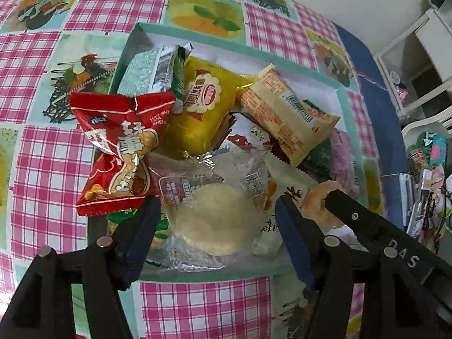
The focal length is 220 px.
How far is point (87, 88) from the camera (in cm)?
18.3
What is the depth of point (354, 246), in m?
0.209
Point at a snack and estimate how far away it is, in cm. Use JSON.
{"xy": [298, 127], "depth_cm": 18.1}
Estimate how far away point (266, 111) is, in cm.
19.7
